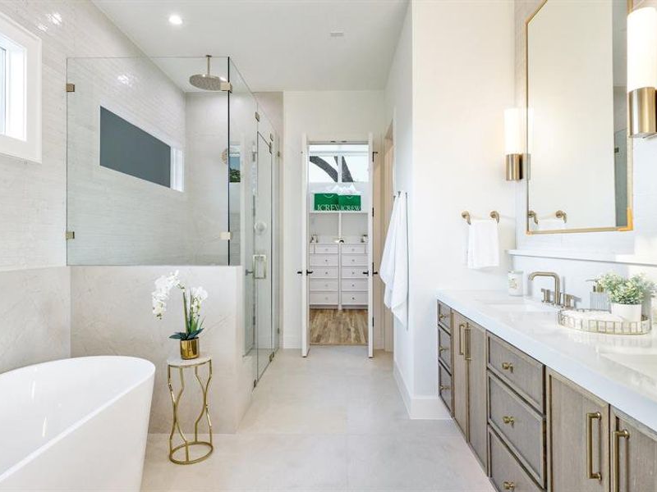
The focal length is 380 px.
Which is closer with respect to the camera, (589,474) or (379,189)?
(589,474)

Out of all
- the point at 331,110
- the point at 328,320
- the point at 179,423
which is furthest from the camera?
the point at 328,320

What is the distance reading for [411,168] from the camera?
8.67 feet

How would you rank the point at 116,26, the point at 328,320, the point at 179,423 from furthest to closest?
the point at 328,320 > the point at 116,26 > the point at 179,423

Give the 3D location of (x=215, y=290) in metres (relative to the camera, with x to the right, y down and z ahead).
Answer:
(-0.72, 0.28, 2.42)

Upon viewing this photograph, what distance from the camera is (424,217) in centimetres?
257

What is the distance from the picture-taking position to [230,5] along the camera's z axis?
272 cm

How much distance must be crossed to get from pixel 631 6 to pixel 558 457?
179 cm

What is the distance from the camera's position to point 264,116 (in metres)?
3.65

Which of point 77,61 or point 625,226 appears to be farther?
point 77,61

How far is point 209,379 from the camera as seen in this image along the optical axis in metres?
2.22

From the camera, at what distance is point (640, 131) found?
4.69ft

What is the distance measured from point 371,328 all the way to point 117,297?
240cm

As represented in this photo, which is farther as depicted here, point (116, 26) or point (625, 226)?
point (116, 26)

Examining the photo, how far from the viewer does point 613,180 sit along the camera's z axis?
1708 millimetres

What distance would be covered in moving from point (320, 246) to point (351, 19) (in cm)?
448

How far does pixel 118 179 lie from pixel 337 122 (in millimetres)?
2484

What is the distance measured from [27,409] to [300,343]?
276cm

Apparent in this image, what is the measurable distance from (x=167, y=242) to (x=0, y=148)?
0.97m

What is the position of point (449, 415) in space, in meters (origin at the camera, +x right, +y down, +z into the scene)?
(0.79, 1.11, 2.50)

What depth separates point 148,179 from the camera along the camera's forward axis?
8.46 feet

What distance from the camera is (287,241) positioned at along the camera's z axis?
4.31 metres

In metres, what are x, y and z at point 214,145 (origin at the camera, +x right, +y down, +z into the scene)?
(-0.76, -0.67, 2.55)
